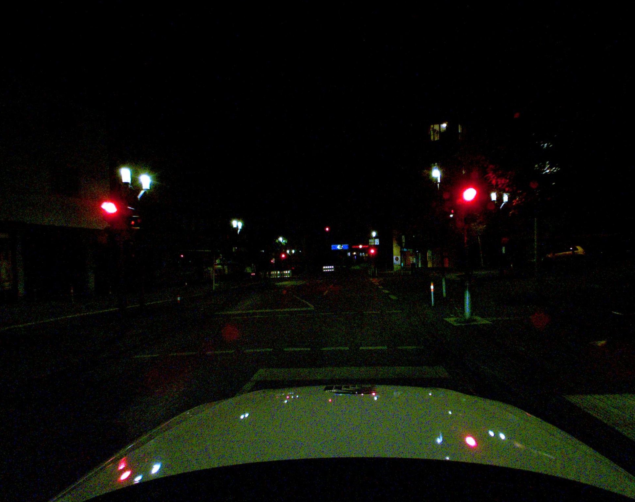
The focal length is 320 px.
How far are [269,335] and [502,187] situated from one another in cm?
553

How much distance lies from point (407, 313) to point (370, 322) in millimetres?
1773

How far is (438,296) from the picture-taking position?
12382 mm

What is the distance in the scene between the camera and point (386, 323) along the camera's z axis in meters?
7.85

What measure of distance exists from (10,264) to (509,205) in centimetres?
1906

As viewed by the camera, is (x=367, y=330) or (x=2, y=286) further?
(x=2, y=286)

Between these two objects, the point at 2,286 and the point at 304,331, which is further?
the point at 2,286

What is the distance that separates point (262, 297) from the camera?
16642 millimetres

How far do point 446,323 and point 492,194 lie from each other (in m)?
3.05

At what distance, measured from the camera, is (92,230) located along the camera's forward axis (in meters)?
19.0

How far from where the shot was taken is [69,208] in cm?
1696

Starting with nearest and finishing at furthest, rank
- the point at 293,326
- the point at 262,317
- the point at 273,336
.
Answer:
the point at 273,336
the point at 293,326
the point at 262,317

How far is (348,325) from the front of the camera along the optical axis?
7.79 meters

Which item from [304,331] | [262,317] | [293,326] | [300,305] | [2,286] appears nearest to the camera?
[304,331]

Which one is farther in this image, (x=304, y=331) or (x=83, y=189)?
(x=83, y=189)

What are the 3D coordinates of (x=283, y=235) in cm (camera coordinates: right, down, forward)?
(-411, -188, 4023)

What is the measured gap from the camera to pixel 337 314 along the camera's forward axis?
968 cm

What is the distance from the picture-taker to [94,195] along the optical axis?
18.3 m

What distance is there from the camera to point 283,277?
141ft

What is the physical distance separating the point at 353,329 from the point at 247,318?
3.84 metres

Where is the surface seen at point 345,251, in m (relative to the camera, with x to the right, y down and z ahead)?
(5.73, 0.23, 63.30)

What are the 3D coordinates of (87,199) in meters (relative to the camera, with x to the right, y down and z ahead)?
(-11.88, -2.62, 17.92)

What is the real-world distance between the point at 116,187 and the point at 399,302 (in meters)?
9.30
